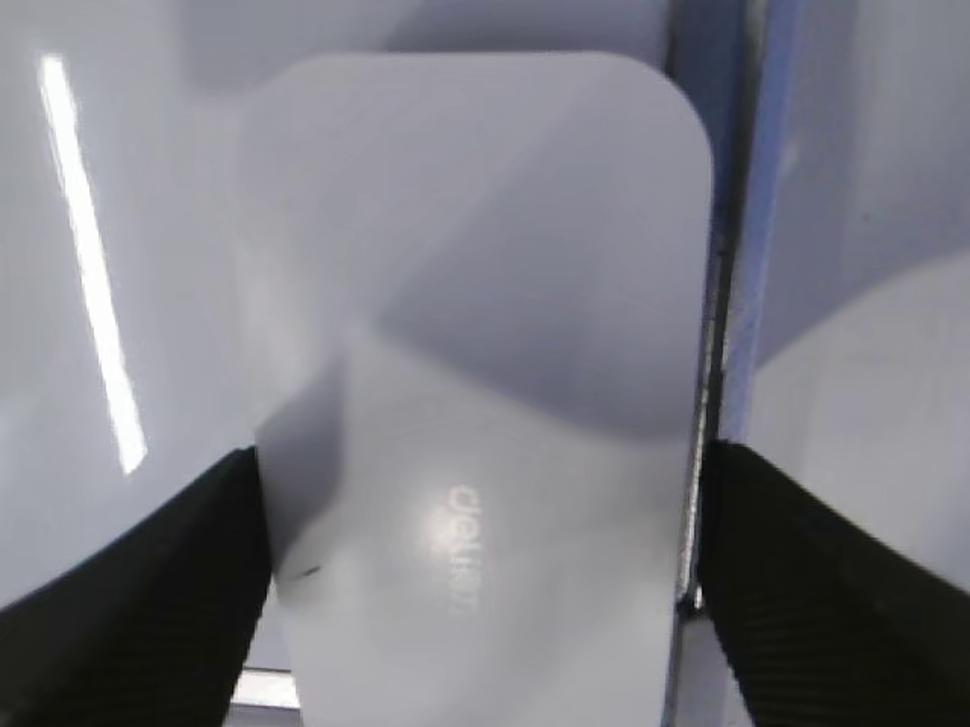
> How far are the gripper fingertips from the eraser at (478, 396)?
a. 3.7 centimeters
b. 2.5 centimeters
b
